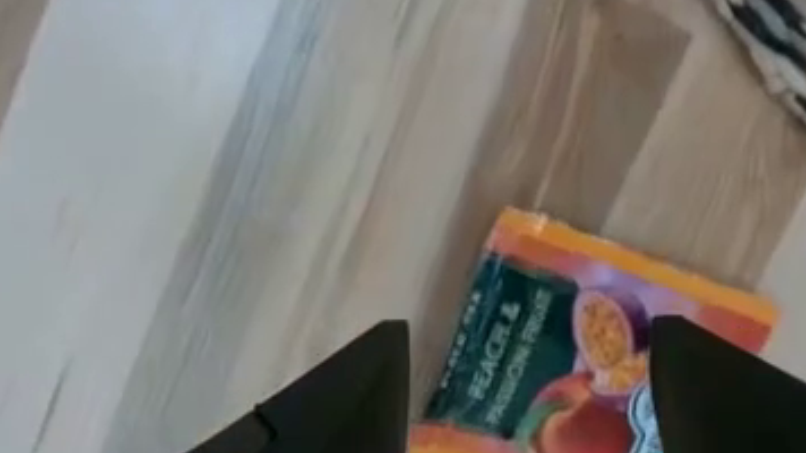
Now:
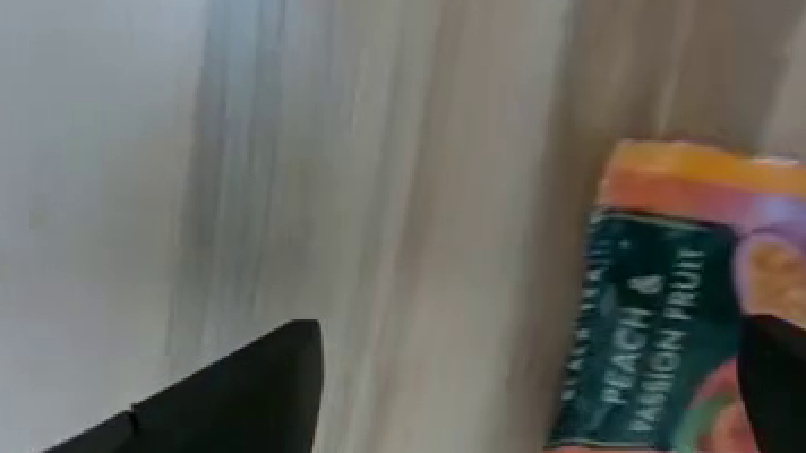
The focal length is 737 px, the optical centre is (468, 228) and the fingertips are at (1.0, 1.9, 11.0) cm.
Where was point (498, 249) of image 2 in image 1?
[413, 268]
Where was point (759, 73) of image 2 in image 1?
[606, 183]
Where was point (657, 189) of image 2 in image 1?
[528, 245]
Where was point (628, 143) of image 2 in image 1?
[513, 210]
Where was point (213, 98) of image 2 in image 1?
[241, 128]
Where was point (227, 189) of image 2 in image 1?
[235, 190]
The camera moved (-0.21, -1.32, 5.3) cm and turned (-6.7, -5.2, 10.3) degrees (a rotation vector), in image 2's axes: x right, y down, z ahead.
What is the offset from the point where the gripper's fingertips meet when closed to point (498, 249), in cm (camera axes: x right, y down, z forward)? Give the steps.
Match in image 1: (413, 268)
Lens distortion: small
With the camera's turn undone = (413, 268) rotated by (6.7, 5.2, -10.3) degrees = (480, 185)
Parallax in y = 185 - 249 = -64 px
Pixels from centre = 185 - 228 = -43 px
Depth = (focal length * move down - pixels from centre * move ahead) / parallax = (737 * (-1.32) - (-43) * 5.3) / (-64) = (-972.84 - (-227.9)) / (-64) = -744.94 / (-64) = 11.6 cm
Right of the camera = (x - centre x) * depth / focal length = (498 - 468) * 11.6 / 737 = 0.5 cm
Down from the camera = (y - centre y) * depth / focal length = (249 - 228) * 11.6 / 737 = 0.3 cm
From the fingertips = (right, down, depth) - fingertips = (0.5, 0.3, 11.6) - (1.0, 1.9, 11.0) = (-0.5, -1.6, 0.6) cm
Between the fingers? maybe
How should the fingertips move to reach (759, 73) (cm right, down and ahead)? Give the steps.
Match in image 1: (606, 183)
Lens distortion: small
With the camera's turn undone = (606, 183) rotated by (6.7, 5.2, -10.3) degrees = (661, 63)
Parallax in x = 661 - 759 = -98 px
Pixels from centre = 661 - 468 = 193 px
Depth = (focal length * move right - pixels from centre * move ahead) / parallax = (737 * (-0.21) - 193 * 5.3) / (-98) = (-154.77 - 1022.9) / (-98) = -1177.67 / (-98) = 12.0 cm
Right of the camera = (x - centre x) * depth / focal length = (759 - 468) * 12.0 / 737 = 4.7 cm
Down from the camera = (y - centre y) * depth / focal length = (73 - 228) * 12.0 / 737 = -2.5 cm
From the fingertips = (right, down, depth) - fingertips = (4.7, -2.5, 12.0) - (1.0, 1.9, 11.0) = (3.7, -4.4, 1.0) cm
Between the fingers? no
